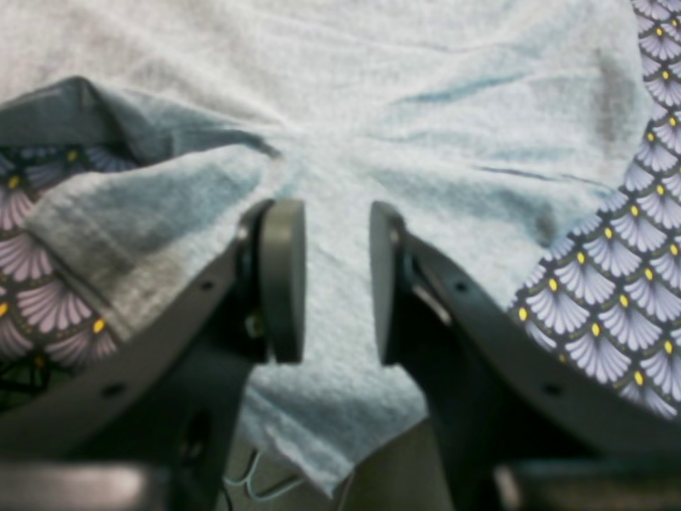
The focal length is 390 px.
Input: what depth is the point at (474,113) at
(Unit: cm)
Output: 24.1 centimeters
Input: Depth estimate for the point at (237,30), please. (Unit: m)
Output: 0.237 meters
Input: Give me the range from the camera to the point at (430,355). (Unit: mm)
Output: 84 millimeters
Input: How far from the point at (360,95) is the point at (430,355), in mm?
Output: 190 millimeters
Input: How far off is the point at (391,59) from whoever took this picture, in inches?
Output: 9.7 inches
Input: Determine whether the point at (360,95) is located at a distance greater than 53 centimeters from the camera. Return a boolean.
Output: false
